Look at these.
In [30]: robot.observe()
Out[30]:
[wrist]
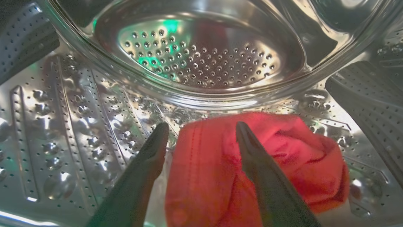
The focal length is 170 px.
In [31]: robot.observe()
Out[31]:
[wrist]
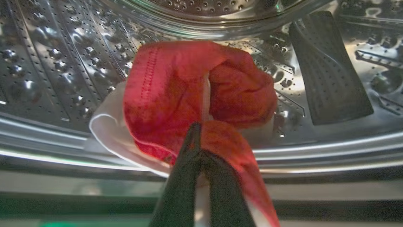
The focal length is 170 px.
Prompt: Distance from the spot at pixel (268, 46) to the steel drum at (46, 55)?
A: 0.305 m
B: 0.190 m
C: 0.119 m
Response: A

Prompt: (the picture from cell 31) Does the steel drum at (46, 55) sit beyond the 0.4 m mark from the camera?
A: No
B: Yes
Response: A

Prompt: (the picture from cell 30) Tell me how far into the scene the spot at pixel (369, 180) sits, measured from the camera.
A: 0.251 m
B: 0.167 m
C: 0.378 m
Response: B

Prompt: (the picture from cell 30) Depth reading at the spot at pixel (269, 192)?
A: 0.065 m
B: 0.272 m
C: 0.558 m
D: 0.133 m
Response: A

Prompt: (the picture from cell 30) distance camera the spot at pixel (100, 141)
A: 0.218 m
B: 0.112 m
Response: A

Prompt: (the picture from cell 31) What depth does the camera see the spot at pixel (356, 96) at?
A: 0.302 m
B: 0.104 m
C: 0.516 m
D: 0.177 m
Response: D

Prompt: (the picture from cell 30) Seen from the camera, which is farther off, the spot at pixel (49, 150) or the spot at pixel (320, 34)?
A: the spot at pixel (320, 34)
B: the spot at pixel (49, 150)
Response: A

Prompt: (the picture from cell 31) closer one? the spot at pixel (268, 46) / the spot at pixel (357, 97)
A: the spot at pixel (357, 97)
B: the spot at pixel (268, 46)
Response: A

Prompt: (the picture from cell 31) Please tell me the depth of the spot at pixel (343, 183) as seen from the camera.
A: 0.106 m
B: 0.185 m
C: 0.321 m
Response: A

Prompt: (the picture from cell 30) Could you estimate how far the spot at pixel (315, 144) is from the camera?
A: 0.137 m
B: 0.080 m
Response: A

